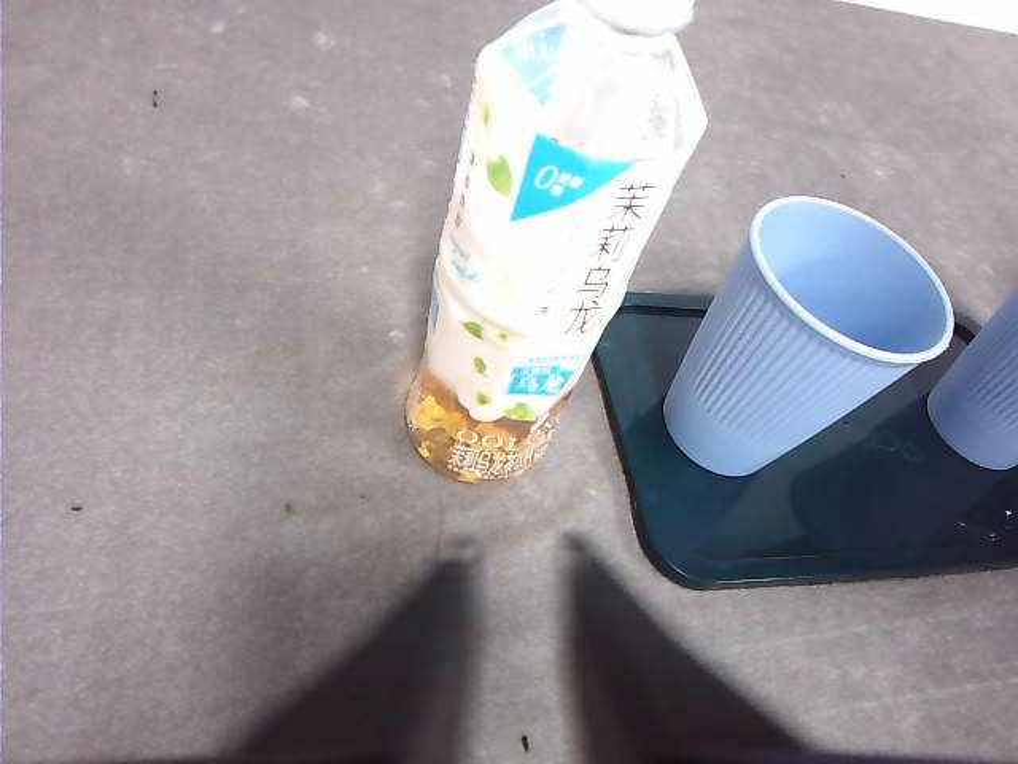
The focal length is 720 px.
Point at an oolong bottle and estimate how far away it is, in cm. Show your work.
Location: (549, 255)
Edges: (447, 213), (639, 253)
Size in the image = sqrt((639 - 447)^2 + (253 - 213)^2) = 196 px
Physical size: about 5.9 cm
Distance from the camera = focal length * physical size / size in the image = 720 * 5.9 / 196 = 21.7 cm
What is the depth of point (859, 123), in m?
0.590
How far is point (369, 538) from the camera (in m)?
0.280
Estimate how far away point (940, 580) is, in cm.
34.0
